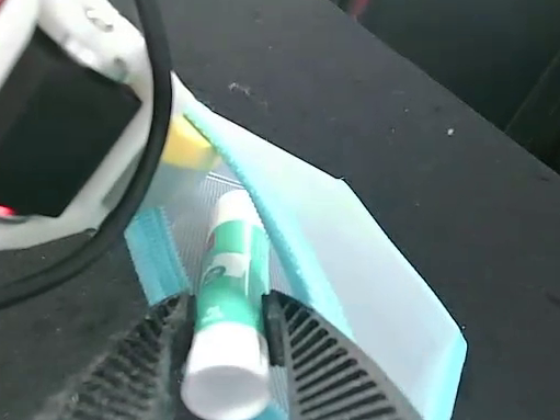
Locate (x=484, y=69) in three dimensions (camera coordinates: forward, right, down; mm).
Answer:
(671, 268, -184)

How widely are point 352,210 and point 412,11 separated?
501 mm

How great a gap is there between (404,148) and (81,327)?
0.865ft

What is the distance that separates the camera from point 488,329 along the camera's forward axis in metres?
0.30

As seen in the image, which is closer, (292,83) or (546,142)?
(292,83)

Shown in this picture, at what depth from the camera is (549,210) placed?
381 millimetres

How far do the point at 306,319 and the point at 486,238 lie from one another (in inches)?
10.43

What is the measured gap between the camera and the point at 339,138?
374 mm

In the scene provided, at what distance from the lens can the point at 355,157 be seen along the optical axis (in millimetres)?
365

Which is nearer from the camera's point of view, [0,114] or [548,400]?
[0,114]

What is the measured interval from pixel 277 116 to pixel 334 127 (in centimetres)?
4.4

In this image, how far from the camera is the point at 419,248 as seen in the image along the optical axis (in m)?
0.32

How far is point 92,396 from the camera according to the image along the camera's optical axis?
0.289 feet

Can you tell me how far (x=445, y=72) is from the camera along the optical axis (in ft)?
2.37

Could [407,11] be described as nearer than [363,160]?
No

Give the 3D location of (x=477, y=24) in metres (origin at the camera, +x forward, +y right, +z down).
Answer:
(0.650, 0.250, -0.235)

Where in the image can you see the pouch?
(352, 247)

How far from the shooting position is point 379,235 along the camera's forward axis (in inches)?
12.54
